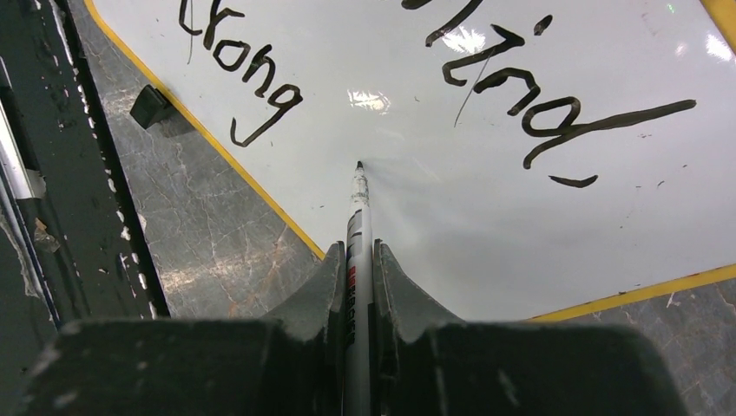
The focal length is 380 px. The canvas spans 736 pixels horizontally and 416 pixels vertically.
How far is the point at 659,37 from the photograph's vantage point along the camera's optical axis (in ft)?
0.375

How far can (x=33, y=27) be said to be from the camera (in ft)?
0.755

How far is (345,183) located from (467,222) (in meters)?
0.066

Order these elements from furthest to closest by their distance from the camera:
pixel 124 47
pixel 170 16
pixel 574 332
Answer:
1. pixel 124 47
2. pixel 170 16
3. pixel 574 332

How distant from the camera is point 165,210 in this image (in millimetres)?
250

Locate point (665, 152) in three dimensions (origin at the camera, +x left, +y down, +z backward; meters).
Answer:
(-0.104, -0.020, -0.130)

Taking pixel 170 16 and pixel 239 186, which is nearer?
pixel 170 16

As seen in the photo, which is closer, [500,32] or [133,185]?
[500,32]

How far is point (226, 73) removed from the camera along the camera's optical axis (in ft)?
0.637

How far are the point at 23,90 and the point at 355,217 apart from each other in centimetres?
23.6

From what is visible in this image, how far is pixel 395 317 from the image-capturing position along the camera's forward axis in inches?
3.03

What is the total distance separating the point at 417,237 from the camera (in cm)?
19.7

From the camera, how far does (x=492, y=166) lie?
0.159m

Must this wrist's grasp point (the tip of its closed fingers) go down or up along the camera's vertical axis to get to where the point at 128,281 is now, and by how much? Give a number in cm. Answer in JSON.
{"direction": "down", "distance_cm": 3.2}

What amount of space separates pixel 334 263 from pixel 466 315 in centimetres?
12.3

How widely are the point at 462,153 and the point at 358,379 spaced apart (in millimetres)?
105

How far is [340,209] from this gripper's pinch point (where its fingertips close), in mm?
66

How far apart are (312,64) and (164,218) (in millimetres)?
155

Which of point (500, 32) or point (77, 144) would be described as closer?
point (500, 32)

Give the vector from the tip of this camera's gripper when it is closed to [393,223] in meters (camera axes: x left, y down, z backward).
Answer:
(-0.016, -0.009, -0.049)

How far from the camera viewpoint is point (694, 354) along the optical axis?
30.5 cm

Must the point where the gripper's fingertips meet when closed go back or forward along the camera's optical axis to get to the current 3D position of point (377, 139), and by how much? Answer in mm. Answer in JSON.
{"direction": "forward", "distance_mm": 27}

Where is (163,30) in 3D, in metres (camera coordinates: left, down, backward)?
(0.107, -0.094, -0.196)

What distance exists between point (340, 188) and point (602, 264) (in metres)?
0.128

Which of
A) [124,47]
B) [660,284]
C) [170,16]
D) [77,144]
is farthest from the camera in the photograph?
[77,144]

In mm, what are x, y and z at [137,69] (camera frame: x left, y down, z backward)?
(146, -90, -238)

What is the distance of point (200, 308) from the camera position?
0.259 meters
